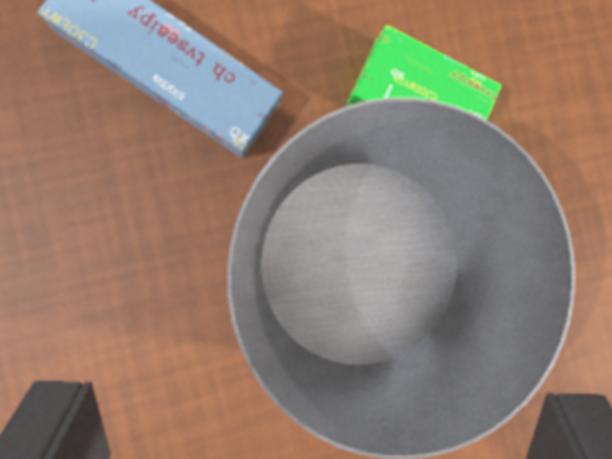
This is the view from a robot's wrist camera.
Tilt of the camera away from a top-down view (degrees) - 7°
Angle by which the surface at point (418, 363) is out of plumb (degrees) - 10°
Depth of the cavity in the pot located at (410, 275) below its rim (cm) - 6.9 cm
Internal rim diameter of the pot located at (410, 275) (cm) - 11.5 cm
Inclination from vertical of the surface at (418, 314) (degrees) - 90°
